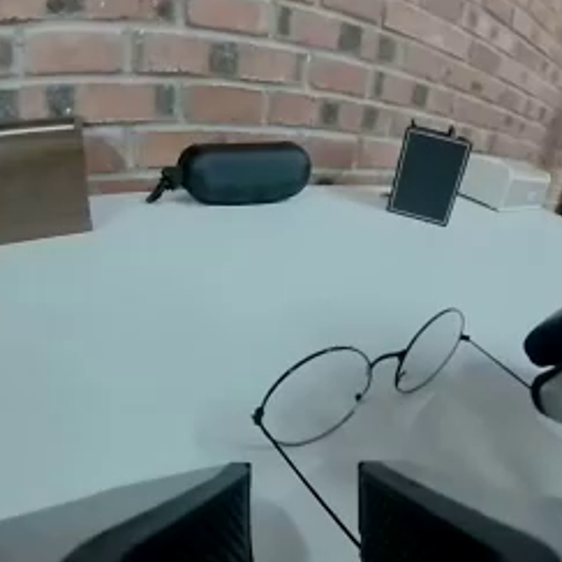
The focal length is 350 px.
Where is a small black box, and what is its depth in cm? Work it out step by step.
Location: (431, 160)
Edges: (399, 165), (460, 181)
Span in pixels = √((460 − 399)² + (181 − 165)²) = 63 px
Physical span ≈ 8.2 cm
Depth = focal length × physical span / span in pixels = 350 × 8.2 / 63 = 45.6 cm
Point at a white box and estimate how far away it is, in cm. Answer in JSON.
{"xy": [503, 186], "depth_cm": 57.9}
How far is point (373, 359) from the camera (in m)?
0.218
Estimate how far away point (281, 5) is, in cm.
37.6
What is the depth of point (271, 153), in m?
0.395
